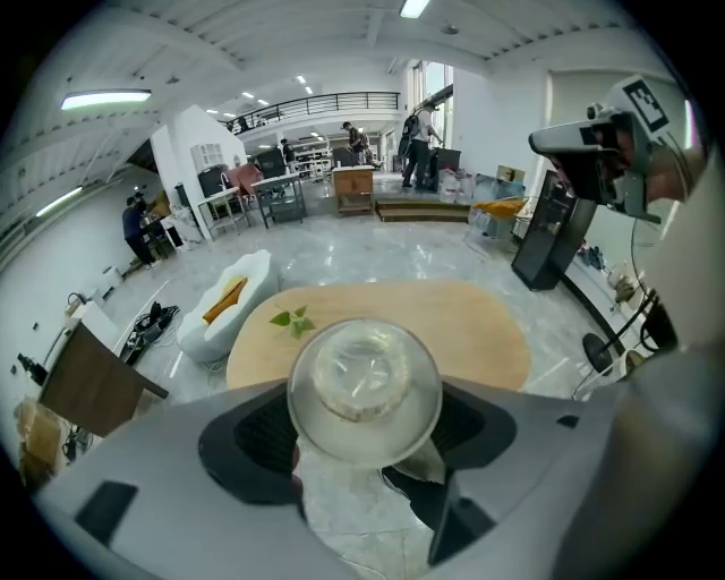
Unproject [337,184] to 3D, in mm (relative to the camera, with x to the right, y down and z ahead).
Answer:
(-392, -1688, 2455)

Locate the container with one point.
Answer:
(364,391)

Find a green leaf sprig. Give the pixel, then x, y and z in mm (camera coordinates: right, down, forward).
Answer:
(295, 323), at (-229, 115, 562)

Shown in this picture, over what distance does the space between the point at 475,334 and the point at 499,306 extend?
0.682ft

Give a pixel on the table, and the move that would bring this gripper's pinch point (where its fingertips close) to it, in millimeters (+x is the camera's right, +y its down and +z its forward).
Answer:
(475,330), offset (380, 84, 408)

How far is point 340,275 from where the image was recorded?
5.315 feet

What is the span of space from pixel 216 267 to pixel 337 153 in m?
2.684

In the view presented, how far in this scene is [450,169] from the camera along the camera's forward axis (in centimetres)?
276.1

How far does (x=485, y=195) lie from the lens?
2.030 metres

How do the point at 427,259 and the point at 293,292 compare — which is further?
the point at 427,259

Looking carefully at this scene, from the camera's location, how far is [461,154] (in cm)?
304.7

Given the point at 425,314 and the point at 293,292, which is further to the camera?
the point at 293,292

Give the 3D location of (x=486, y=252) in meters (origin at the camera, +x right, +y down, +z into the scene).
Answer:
(1.592, -0.488, 1.883)

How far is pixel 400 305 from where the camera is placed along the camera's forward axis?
0.622 m

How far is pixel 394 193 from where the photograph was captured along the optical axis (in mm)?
3109

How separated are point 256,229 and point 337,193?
5.587ft

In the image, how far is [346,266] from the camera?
1.734m

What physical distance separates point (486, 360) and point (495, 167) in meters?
3.609

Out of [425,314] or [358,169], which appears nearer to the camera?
[425,314]

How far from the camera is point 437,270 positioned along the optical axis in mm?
1633
